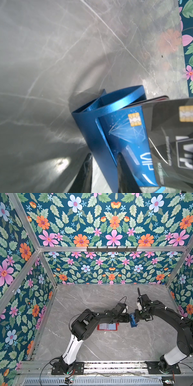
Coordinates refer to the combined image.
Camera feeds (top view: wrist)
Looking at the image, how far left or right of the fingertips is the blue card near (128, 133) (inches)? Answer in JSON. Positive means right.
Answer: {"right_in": 0.6}
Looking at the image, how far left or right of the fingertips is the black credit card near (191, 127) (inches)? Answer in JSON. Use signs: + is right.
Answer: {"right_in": 2.0}
